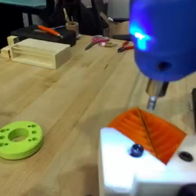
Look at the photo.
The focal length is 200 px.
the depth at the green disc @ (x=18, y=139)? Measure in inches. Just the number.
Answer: 14.9
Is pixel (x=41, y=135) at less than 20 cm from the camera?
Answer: no
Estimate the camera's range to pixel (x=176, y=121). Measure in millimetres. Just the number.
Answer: 455
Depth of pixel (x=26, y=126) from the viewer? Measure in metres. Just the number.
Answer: 0.385
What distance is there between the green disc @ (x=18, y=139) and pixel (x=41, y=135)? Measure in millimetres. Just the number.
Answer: 50
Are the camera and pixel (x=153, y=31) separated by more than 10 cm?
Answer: no
